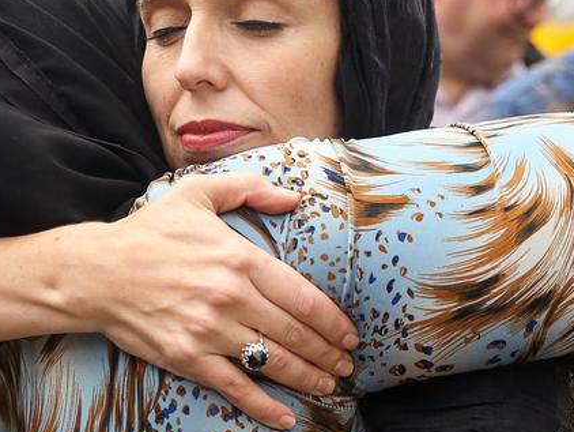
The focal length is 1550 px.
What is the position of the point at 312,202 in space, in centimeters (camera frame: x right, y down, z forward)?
(2, -1, 133)

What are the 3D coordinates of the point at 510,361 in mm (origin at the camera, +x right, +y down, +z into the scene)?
(195, 127, 1366)

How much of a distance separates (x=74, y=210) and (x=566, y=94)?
2.01m

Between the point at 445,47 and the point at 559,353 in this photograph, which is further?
the point at 445,47

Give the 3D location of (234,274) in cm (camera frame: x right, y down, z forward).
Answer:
(-4, 5, 134)

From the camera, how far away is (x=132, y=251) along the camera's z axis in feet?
4.52

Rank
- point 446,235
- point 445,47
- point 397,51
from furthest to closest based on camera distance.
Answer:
point 445,47, point 397,51, point 446,235

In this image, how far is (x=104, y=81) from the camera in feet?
5.19

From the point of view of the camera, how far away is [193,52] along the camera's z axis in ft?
4.97

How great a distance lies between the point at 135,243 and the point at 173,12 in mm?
290

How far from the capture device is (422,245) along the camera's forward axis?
1315mm

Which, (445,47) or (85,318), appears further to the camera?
(445,47)

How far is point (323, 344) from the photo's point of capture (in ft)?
4.36

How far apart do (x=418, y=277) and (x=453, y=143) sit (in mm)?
135

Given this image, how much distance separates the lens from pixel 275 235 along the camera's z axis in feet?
4.41

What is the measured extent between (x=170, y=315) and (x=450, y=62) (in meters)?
3.00

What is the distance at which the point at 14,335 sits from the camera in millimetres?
1400

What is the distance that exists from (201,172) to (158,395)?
208 mm

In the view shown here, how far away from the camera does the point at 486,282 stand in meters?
1.32

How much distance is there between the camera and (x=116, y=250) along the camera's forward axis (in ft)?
4.56

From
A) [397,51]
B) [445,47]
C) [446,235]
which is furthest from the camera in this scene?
[445,47]

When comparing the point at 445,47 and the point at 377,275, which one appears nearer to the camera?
the point at 377,275

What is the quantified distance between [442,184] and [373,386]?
19 centimetres
